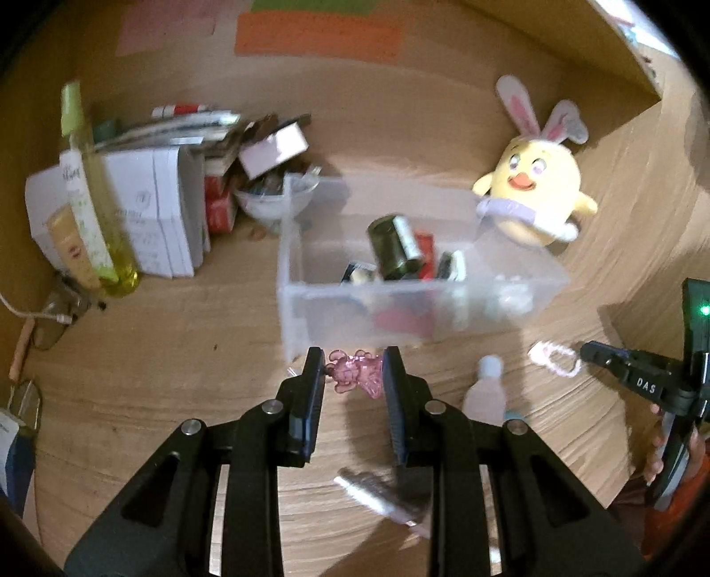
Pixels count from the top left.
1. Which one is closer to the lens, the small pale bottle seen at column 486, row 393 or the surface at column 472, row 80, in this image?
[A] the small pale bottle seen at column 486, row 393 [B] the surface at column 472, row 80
[A]
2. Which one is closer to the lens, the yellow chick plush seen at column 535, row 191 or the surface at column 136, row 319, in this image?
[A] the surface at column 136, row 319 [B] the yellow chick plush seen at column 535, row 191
[A]
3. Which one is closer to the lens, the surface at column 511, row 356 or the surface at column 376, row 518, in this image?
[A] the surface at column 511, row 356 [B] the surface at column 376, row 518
[B]
